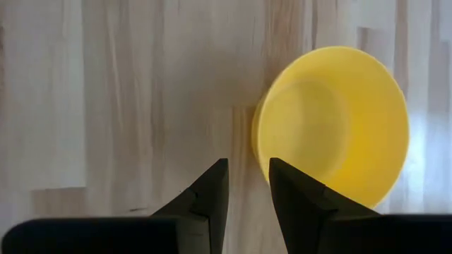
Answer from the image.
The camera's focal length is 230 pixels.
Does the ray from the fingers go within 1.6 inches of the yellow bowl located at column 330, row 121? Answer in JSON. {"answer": false}
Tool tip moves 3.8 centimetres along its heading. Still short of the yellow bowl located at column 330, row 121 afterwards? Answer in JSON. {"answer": true}
